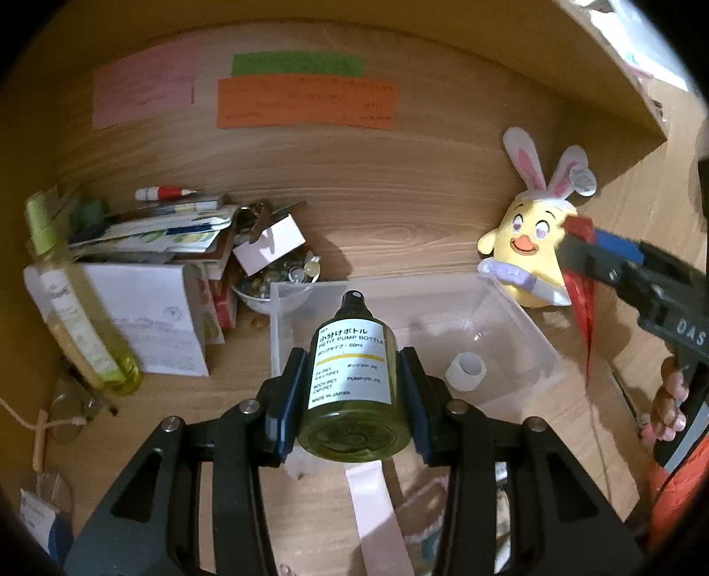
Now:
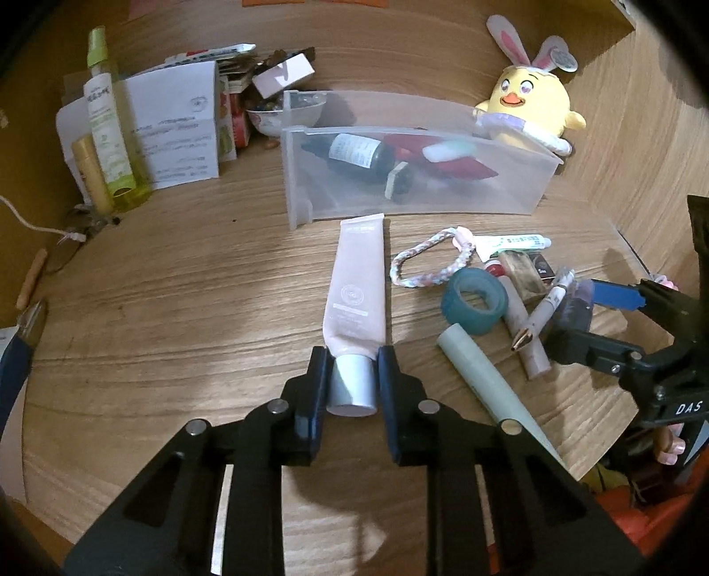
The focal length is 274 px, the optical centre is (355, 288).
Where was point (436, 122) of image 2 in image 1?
[440, 299]
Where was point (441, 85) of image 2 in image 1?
[447, 221]
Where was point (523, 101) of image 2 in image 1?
[536, 248]
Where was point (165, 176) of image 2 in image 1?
[153, 362]
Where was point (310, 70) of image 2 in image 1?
[300, 240]
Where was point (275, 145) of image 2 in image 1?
[265, 326]
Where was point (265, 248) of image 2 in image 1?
[270, 500]
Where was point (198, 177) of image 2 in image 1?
[188, 372]
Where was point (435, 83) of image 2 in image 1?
[441, 220]
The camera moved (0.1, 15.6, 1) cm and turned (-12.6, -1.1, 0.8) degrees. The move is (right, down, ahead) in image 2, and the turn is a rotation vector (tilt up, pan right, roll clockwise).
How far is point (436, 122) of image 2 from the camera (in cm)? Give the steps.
Same point in image 1: (440, 299)
Lens distortion: too large to triangulate
Depth ≈ 29.3 cm
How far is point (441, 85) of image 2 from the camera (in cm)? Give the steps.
Same point in image 1: (447, 221)
Lens distortion: too large to triangulate
Depth ≈ 35.3 cm
